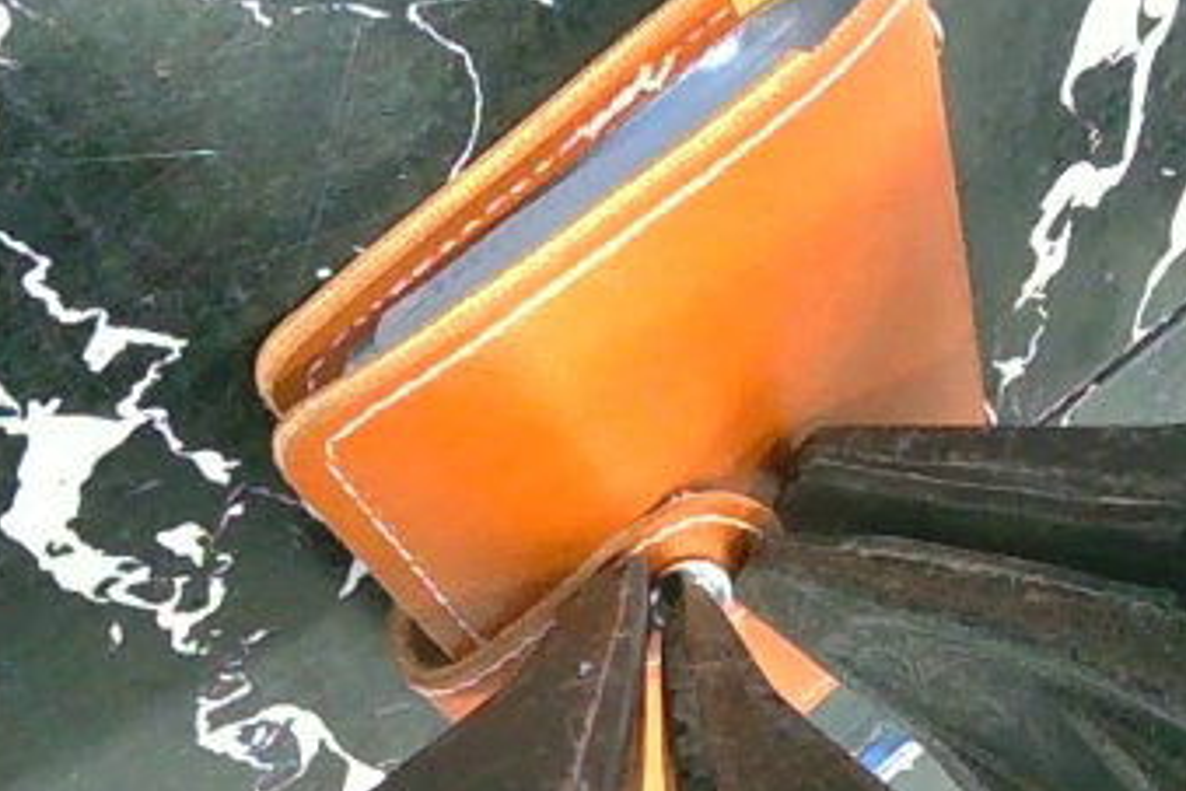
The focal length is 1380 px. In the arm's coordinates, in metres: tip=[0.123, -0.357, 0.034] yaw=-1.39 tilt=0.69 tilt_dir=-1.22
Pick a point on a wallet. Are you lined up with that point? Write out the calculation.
Wallet: at (701, 267)
Where the gripper would land if it went straight down: (543, 491)
Gap right in the picture ≈ 0.008 m
Gap up in the picture ≈ 0.038 m
Picture right, in the arm's axes = (cos(yaw), sin(yaw)) = (cos(-1.39), sin(-1.39)) = (0.180, -0.984)
Picture up, in the arm's axes = (-sin(yaw), cos(yaw)) = (0.984, 0.180)
Move = gap right × picture right + gap up × picture up = 0.008 × (0.180, -0.984) + 0.038 × (0.984, 0.180) = (0.039, -0.001) m
Target = tip + move = (0.123, -0.357) + (0.039, -0.001) = (0.162, -0.358) m
Length of the move = √(0.039² + (-0.001)²) = 0.039 m
Lined up (within 0.02 m)? 0.039 ≥ 0.02, so no
